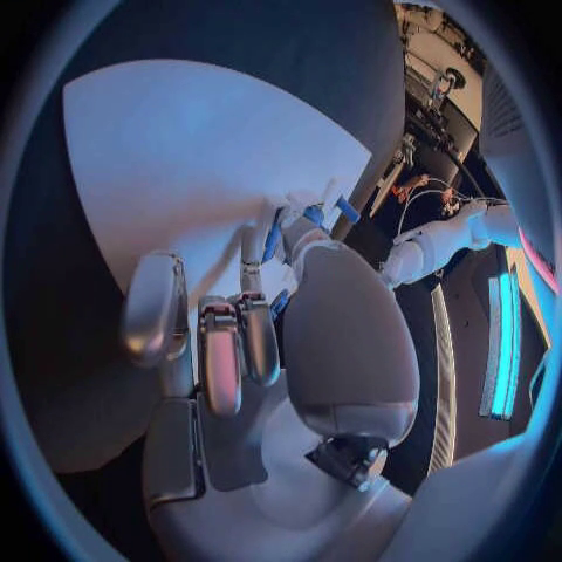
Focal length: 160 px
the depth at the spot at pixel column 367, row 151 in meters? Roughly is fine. Approx. 0.22 metres.
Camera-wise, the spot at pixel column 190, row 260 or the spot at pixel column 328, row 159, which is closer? The spot at pixel column 190, row 260.
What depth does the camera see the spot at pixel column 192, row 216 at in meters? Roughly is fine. Approx. 0.08 metres.
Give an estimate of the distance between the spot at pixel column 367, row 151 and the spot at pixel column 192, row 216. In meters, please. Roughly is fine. Approx. 0.30 metres.
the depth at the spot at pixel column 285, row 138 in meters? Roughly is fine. Approx. 0.09 metres.
